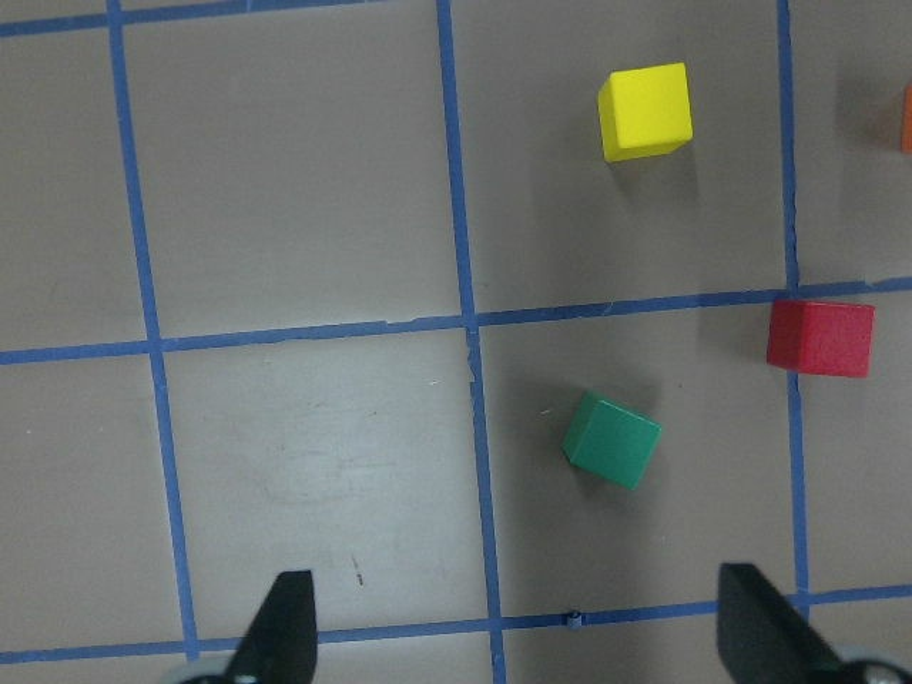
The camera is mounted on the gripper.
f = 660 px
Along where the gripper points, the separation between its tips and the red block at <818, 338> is 11.4 inches.
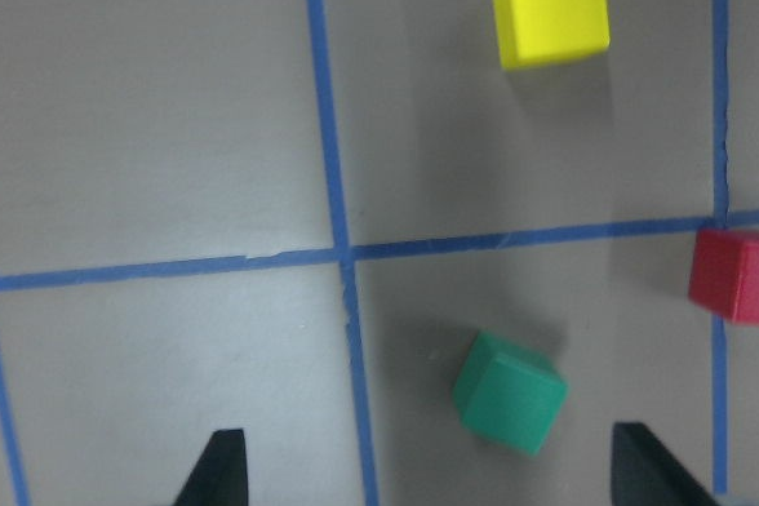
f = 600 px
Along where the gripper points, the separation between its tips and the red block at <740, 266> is 7.1 inches.
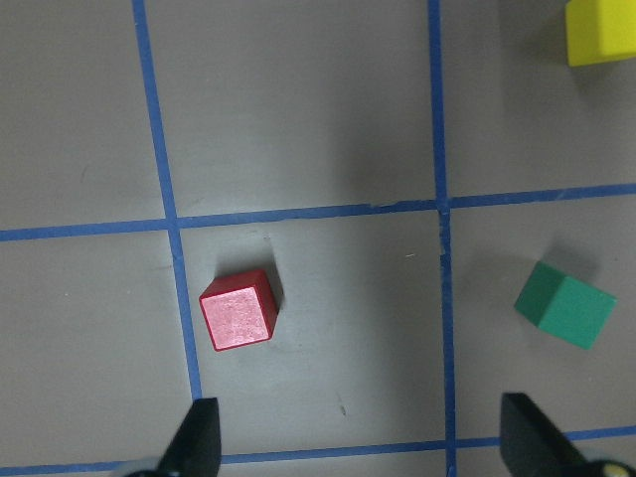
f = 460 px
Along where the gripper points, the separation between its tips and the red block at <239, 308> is 8.0 inches.
